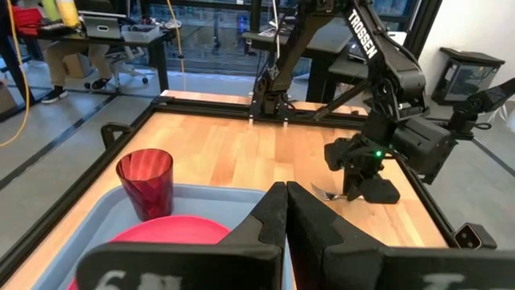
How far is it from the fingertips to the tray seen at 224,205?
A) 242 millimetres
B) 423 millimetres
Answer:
B
